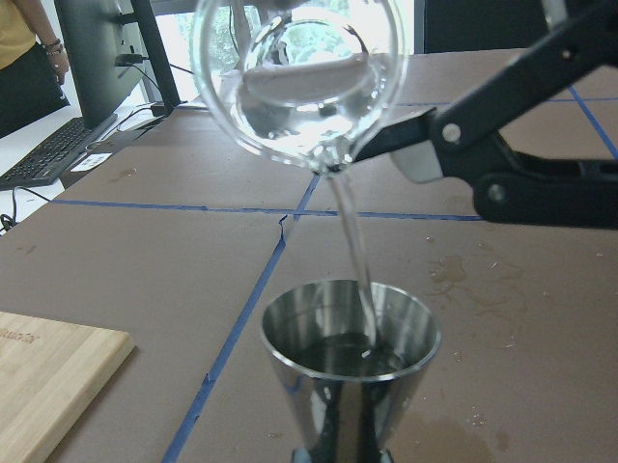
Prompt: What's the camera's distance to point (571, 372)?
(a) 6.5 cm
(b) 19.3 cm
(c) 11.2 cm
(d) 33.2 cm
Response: d

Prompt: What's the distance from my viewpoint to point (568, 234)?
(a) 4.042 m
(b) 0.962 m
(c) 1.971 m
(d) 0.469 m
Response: d

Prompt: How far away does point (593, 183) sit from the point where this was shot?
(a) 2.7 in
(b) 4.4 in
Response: b

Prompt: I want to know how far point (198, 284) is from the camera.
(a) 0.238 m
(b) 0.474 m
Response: b

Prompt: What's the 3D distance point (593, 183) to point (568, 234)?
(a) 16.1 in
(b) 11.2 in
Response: a

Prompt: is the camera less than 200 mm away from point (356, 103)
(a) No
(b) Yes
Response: b

